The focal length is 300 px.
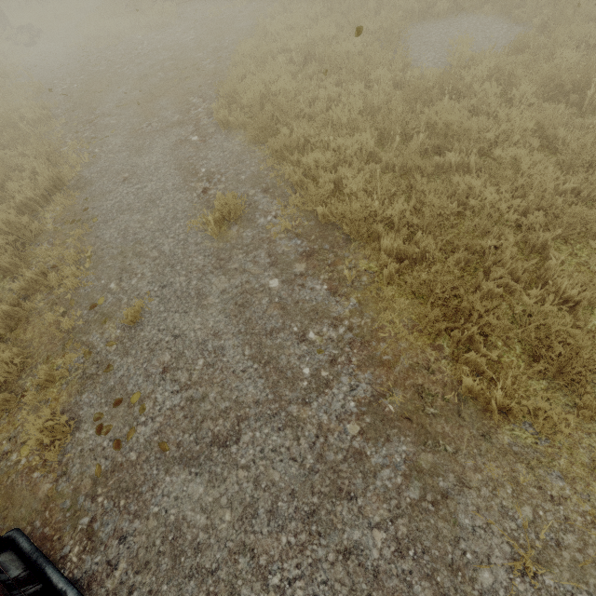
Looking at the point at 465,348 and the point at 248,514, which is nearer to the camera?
the point at 248,514

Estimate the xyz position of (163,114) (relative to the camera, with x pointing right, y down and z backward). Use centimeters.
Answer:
(-369, -504, -817)

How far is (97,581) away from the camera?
9.21 ft

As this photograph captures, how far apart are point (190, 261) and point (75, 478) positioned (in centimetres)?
319

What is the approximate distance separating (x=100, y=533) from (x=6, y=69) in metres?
19.1

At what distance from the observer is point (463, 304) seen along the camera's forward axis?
10.7ft

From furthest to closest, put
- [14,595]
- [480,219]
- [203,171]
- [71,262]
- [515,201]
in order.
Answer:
[203,171]
[71,262]
[480,219]
[515,201]
[14,595]

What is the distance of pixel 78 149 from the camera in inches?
312

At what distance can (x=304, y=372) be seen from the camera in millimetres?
3615

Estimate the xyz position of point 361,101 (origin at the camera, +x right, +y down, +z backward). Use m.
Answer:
(1.21, -3.71, -5.63)

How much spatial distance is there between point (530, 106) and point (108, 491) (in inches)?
342

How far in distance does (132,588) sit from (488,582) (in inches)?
120

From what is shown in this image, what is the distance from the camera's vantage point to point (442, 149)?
522 cm

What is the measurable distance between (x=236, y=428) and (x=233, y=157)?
546cm

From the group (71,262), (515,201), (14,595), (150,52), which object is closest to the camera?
(14,595)

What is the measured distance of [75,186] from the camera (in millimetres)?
6914

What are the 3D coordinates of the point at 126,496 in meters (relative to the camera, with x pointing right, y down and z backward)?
(-1.86, 2.15, -3.22)

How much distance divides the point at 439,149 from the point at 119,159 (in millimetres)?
7135

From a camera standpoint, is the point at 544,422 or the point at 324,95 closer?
the point at 544,422

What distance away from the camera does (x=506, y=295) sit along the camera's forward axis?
3.69m

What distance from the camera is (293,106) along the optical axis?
6.23m

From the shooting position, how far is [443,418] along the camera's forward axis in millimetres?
3064

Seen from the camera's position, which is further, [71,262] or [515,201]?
[71,262]
